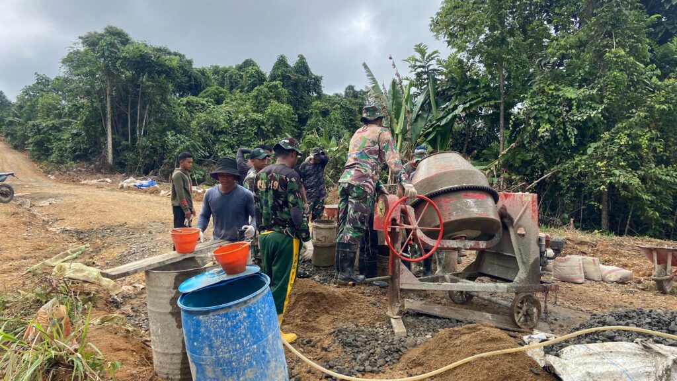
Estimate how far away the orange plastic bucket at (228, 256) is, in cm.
225.6
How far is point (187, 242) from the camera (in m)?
2.738
